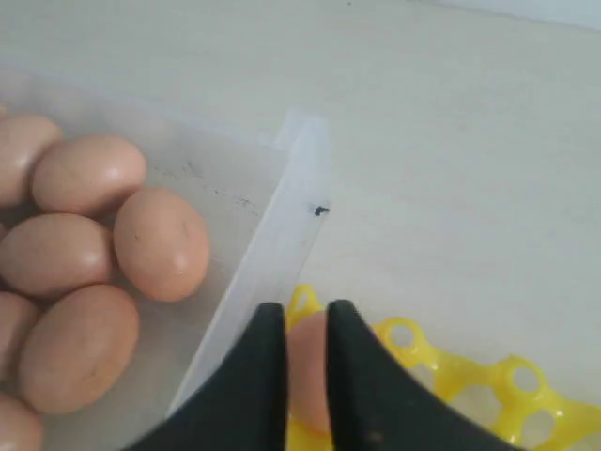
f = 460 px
- Check whether the distance from the camera to pixel (561, 195) exceeds 0.1 m.
= yes
- Out of pixel (293, 321) and pixel (386, 397), which is closer in?
= pixel (386, 397)
- From this vantage point, how far off is pixel (530, 249)? Use meters. Digits only.
= 0.249
- Using depth, how far is pixel (117, 19) from pixel (561, 195)? Use meters. Digits only.
= 0.323
- Distance of pixel (599, 147) from the lens? Use meters. Digits only.
= 0.275
- distance camera pixel (117, 19)
Use meters. Digits only.
= 0.347
